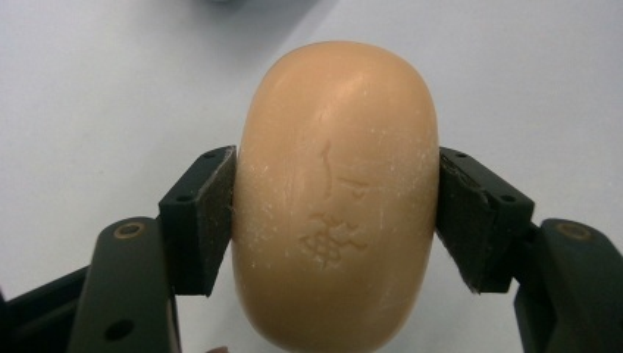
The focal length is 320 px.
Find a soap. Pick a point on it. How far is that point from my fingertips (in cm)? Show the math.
Where the fingertips would meet: pixel (325, 162), depth ~ 10.8 cm
Soap: pixel (338, 172), depth ~ 7.9 cm
Forward = object depth - fingertip depth = 7.9 - 10.8 = -2.9 cm
Right of the fingertips ~ 0.2 cm
Down from the fingertips ~ 0.4 cm
Straight-line distance = sqrt(forward**2 + right**2 + down**2) = sqrt((-2.9)**2 + 0.2**2 + 0.4**2) = 2.9 cm
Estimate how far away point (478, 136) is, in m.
0.172
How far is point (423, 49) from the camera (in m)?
0.177
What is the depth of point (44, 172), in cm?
17.1
